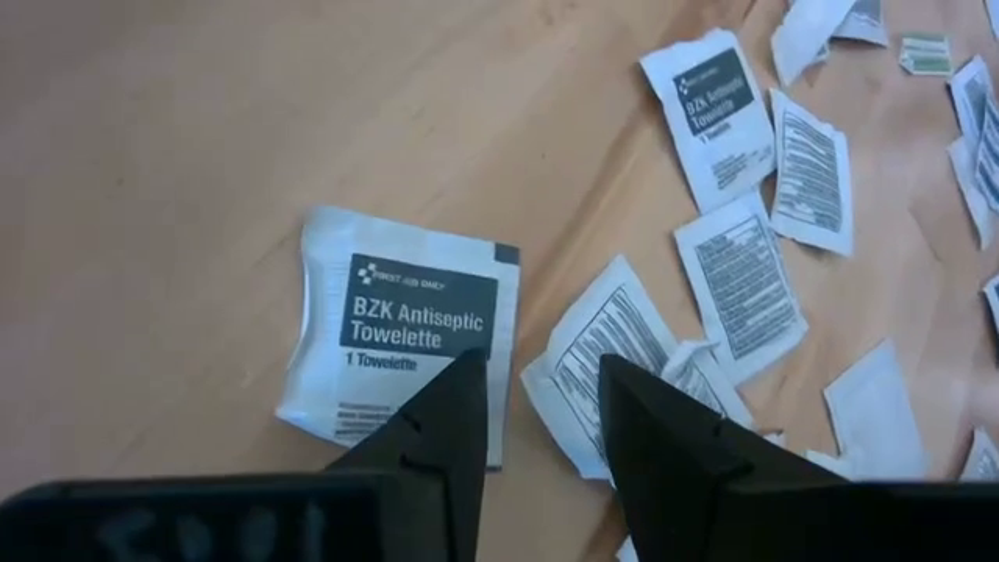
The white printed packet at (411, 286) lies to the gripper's left.
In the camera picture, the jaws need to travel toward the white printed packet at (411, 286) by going up.
